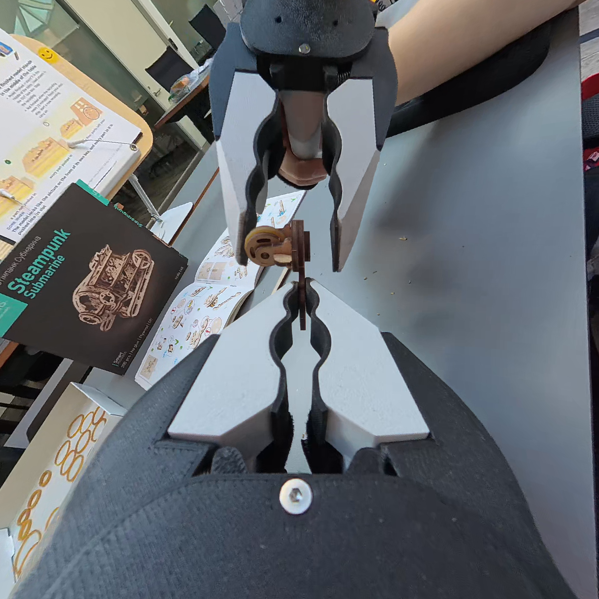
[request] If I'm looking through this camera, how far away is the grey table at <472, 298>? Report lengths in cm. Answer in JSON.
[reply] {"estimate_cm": 17.4}
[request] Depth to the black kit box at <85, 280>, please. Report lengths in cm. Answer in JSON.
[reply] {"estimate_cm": 34.8}
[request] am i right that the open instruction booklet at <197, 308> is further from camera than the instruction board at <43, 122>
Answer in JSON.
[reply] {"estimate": false}
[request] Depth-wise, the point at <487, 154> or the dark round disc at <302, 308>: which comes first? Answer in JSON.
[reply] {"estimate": "dark round disc at <302, 308>"}
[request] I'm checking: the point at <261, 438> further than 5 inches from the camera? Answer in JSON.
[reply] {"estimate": false}
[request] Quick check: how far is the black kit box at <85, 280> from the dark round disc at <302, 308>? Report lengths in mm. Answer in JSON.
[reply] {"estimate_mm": 347}
